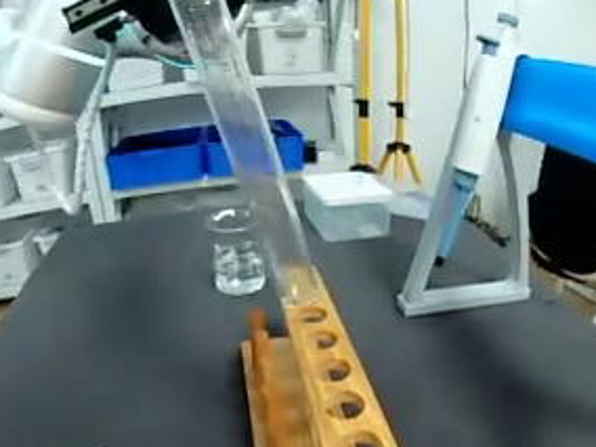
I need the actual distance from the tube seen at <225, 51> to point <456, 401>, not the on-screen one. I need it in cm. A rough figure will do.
30 centimetres
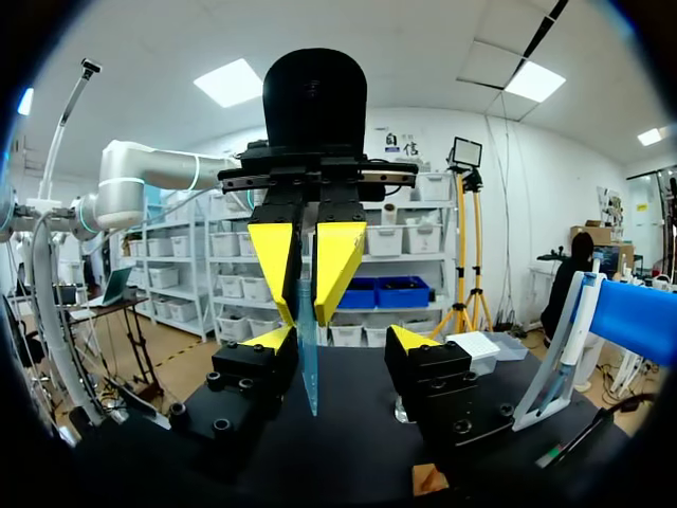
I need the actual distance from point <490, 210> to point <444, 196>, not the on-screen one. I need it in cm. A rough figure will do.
87 centimetres
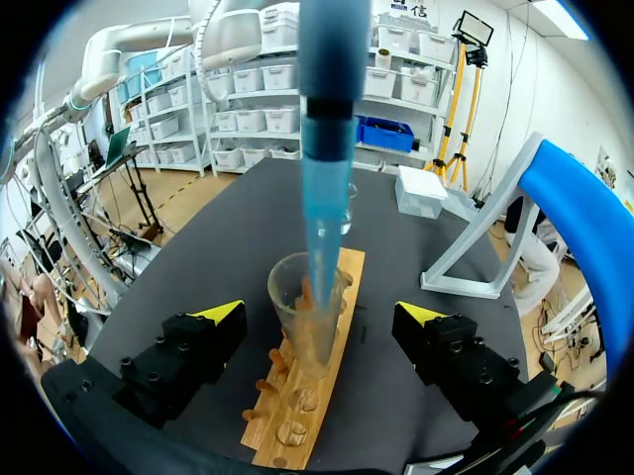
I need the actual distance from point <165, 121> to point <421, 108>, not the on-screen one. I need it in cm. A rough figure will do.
313 centimetres
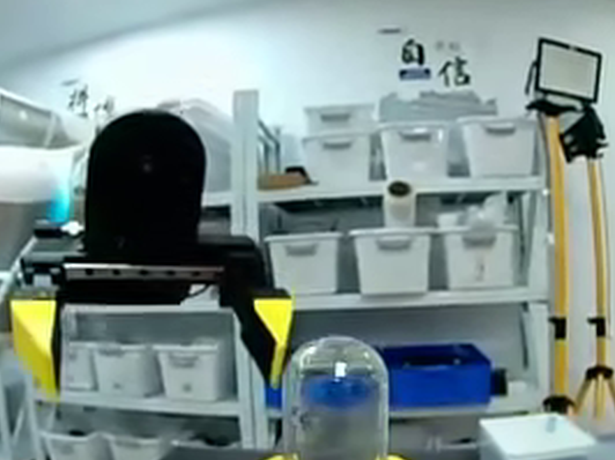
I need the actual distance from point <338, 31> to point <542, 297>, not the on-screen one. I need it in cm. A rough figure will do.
172 centimetres
